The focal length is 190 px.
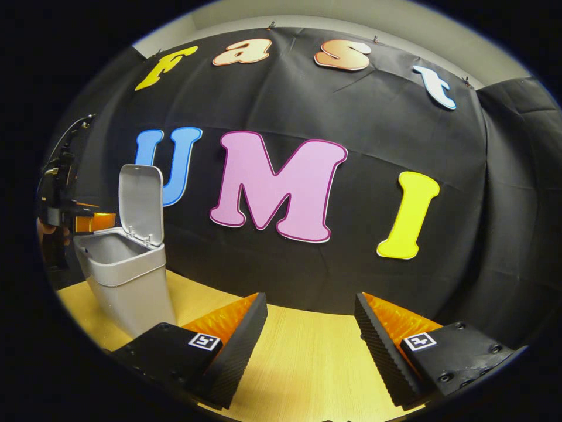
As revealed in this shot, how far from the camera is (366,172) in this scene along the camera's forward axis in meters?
0.47

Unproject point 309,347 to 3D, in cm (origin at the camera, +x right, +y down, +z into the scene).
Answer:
(6.5, 45.7, 41.2)

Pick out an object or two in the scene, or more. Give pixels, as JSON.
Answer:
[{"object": "wooden table", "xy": [305, 363]}, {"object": "grey desktop bin", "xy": [126, 281]}]

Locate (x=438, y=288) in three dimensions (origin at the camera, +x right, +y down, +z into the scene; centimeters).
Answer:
(63.5, 36.6, 50.0)

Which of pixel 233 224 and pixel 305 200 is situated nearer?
pixel 305 200

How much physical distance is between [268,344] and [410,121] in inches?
35.29

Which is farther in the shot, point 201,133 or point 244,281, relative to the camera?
point 244,281

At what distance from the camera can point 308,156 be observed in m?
0.48

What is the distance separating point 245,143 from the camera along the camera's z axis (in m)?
0.50

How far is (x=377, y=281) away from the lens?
53.5 centimetres

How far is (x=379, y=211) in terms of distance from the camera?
0.49 m

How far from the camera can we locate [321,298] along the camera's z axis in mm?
589

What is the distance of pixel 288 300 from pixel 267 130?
2.130ft

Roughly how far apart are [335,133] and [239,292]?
699mm

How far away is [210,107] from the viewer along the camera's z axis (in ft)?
1.66

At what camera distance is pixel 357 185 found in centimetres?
48.2

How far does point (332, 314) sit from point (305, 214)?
471 millimetres
